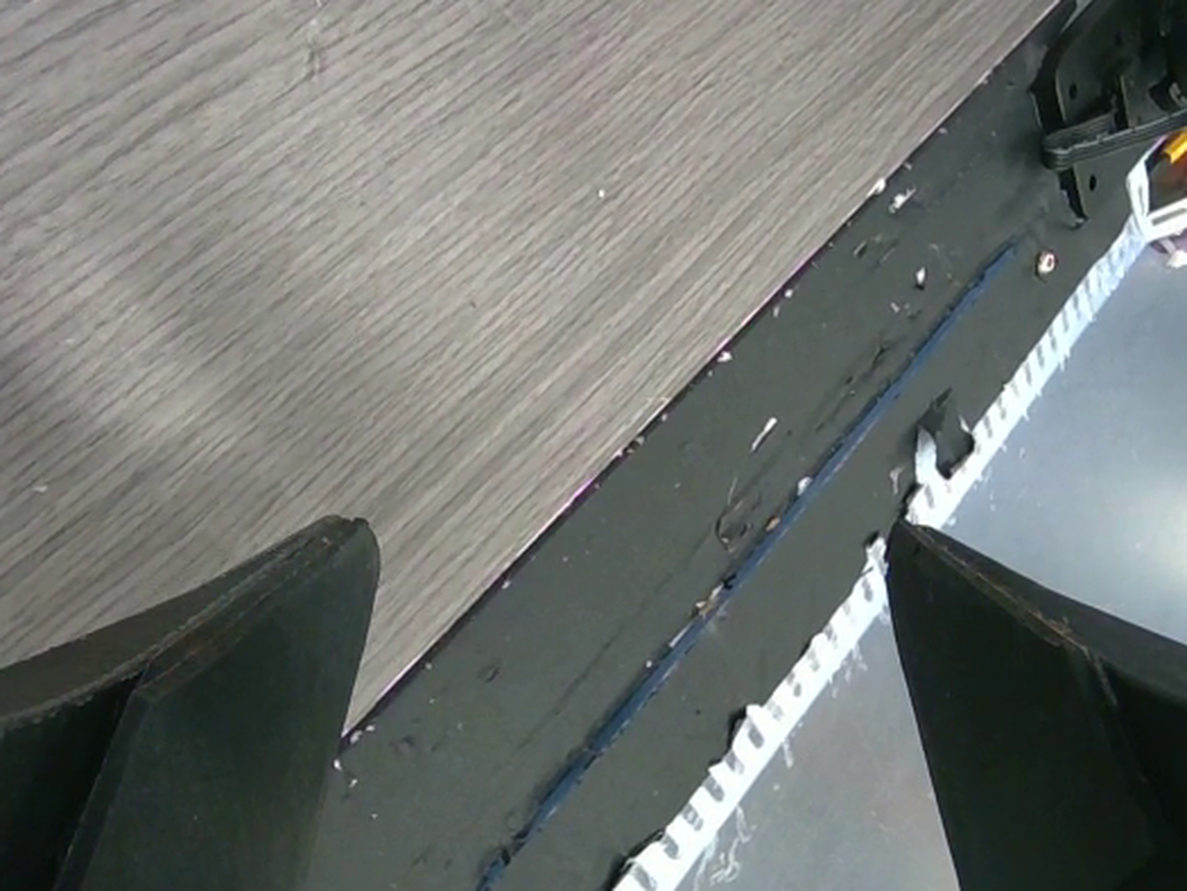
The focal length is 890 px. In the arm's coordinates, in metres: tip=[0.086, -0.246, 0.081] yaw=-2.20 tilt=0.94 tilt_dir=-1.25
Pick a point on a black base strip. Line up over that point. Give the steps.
Black base strip: at (715, 564)
Going straight down, the gripper lands at: (440, 471)
Error right in the picture: about 0.088 m
Error up in the picture: about -0.040 m
Picture right, in the arm's axes = (cos(yaw), sin(yaw)) = (cos(-2.20), sin(-2.20)) = (-0.589, -0.808)
Picture up, in the arm's axes = (-sin(yaw), cos(yaw)) = (0.808, -0.589)
Move = error right * picture right + error up * picture up = 0.088 * (-0.589, -0.808) + (-0.040) * (0.808, -0.589) = (-0.084, -0.048) m
New position = tip + move = (0.086, -0.246) + (-0.084, -0.048) = (0.002, -0.294) m
Length of the move = sqrt((-0.084)^2 + (-0.048)^2) = 0.097 m
Lined up before the move (within 0.02 m)? 0.097 >= 0.02, so no
